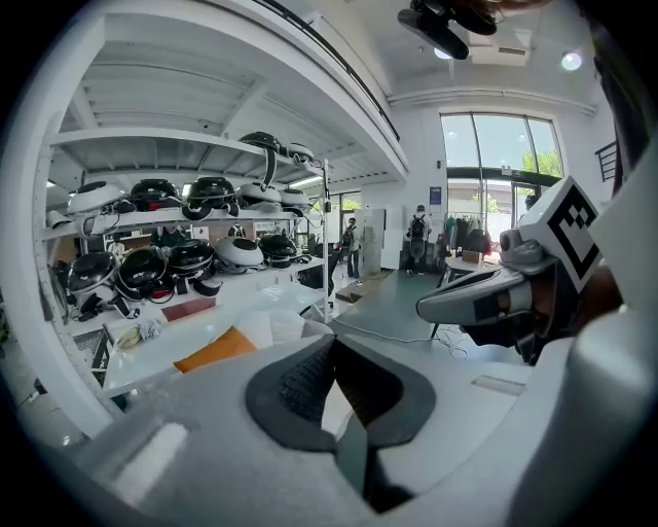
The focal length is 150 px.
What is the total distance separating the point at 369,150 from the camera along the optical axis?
2127 mm

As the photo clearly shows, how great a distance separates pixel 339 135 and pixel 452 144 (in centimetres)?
302.4

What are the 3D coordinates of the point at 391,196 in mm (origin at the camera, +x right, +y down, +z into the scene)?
(1548, -1638, 3628)

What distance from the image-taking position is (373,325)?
1599 millimetres

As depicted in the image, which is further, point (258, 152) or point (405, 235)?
point (405, 235)

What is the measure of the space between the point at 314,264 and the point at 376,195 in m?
3.315

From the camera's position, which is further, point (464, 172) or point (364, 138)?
point (464, 172)

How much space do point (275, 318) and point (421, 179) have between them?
4112 mm

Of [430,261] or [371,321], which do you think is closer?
[371,321]

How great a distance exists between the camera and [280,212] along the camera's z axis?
1.005 metres

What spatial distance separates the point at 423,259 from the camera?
327.4 cm

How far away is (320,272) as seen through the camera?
2.120 meters

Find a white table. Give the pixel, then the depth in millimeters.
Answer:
(238, 308), 1243 millimeters

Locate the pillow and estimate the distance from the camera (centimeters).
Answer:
(216, 350), 54.7 centimeters

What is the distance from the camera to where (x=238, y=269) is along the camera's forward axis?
3.018 feet

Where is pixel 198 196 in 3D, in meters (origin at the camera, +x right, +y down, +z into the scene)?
(-0.711, -0.351, 0.660)

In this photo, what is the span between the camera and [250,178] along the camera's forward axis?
1290 mm

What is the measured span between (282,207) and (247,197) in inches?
10.83

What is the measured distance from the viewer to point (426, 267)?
327.6 cm
